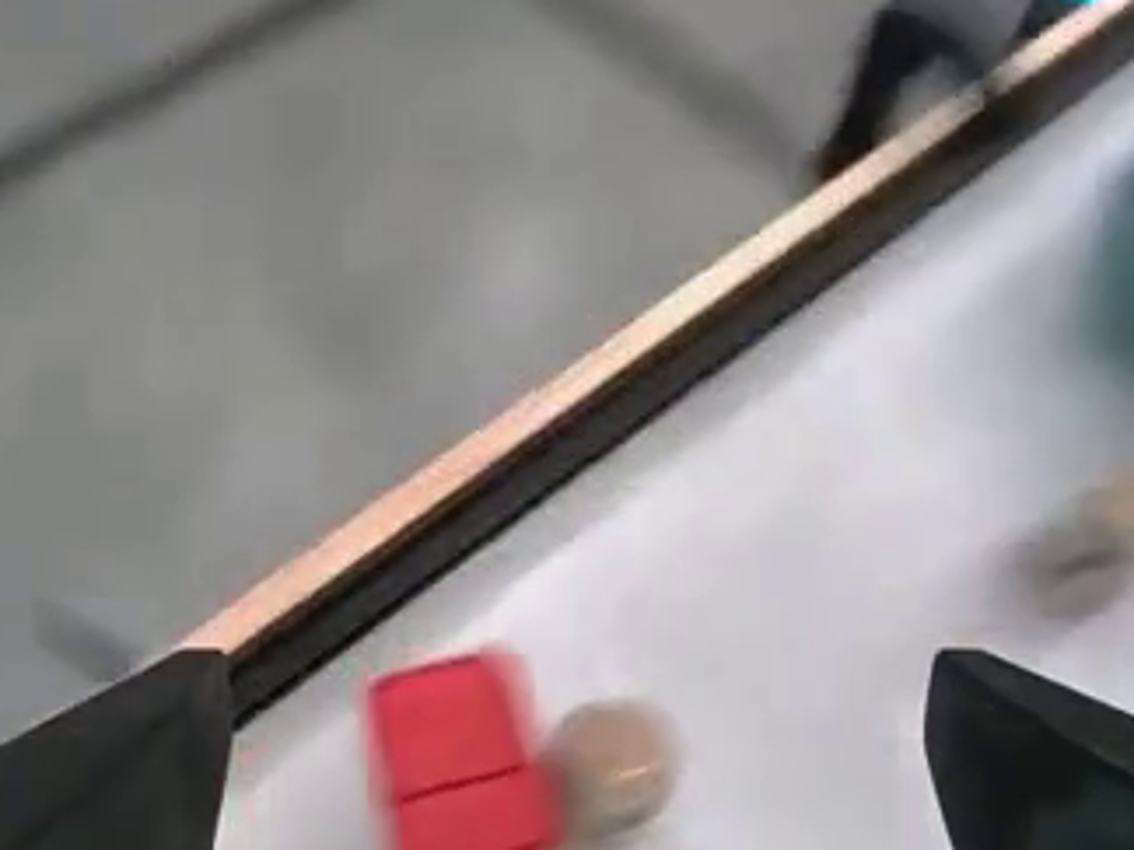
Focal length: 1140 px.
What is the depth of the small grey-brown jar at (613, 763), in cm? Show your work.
Physical size ≈ 4.2 cm
Endpoints: (599, 701), (628, 831)
Size in pixels = √((628 − 599)² + (831 − 701)²) = 133 px
Distance = focal length × physical size ÷ size in pixels = 1140 × 4.2 ÷ 133 = 36.0 cm
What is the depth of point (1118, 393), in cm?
48.2
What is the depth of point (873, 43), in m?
0.575
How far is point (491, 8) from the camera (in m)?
1.919
